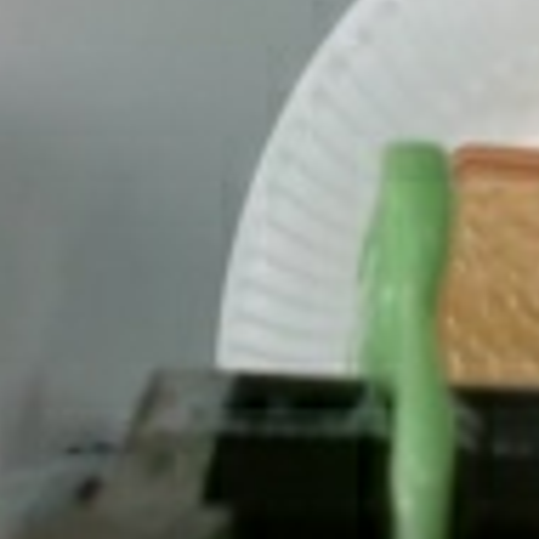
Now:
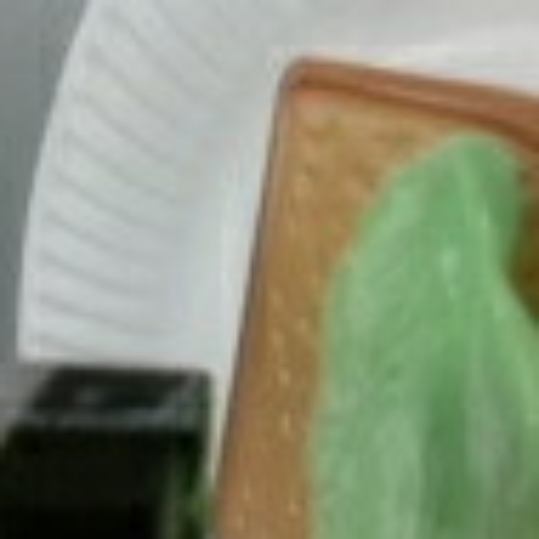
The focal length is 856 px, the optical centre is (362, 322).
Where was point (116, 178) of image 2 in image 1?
[299, 247]
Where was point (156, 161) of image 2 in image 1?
[332, 231]
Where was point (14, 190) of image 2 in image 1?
[186, 267]
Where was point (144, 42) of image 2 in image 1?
[325, 142]
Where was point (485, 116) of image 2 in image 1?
out of view
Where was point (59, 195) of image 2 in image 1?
[252, 264]
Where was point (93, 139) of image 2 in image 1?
[281, 218]
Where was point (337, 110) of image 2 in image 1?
[496, 180]
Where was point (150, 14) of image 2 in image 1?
[330, 121]
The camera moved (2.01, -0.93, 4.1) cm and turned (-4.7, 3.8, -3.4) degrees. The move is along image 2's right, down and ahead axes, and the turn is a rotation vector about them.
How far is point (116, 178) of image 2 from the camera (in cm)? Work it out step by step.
In image 1: (299, 247)
Lens distortion: small
Corrected for the turn = (299, 247) rotated by (4.7, -3.8, 3.4) degrees = (247, 169)
Shift in x = 247 - 116 = 131 px
Pixels from centre = 247 - 362 = -115 px
Depth = (focal length × move right - pixels from centre × move ahead) / shift = (856 × 2.01 - (-115) × 4.1) / 131 = (1720.56 - (-471.5)) / 131 = 2192.06 / 131 = 16.7 cm
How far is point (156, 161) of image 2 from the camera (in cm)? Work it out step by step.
In image 1: (332, 231)
Lens distortion: small
Corrected for the turn = (332, 231) rotated by (4.7, -3.8, 3.4) degrees = (282, 155)
Shift in x = 282 - 156 = 126 px
Pixels from centre = 282 - 362 = -80 px
Depth = (focal length × move right - pixels from centre × move ahead) / shift = (856 × 2.01 - (-80) × 4.1) / 126 = (1720.56 - (-328)) / 126 = 2048.56 / 126 = 16.3 cm
